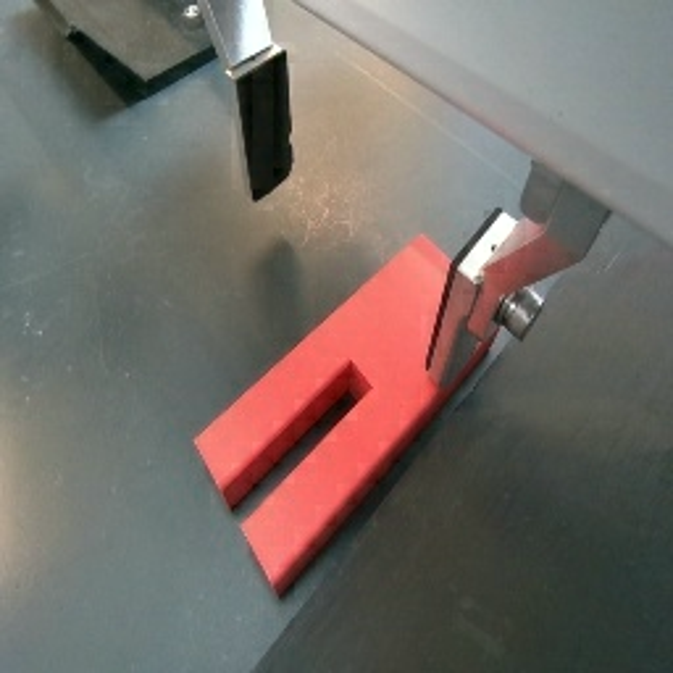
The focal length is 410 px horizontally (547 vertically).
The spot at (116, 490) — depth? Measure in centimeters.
13.0 cm.
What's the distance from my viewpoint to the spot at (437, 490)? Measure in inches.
4.3 in.
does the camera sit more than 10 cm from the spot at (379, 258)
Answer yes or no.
Yes.
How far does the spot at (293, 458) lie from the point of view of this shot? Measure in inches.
5.4 in.
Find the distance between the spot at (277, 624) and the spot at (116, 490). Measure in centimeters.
6.1 cm.
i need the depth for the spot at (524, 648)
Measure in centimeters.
6.7 cm.
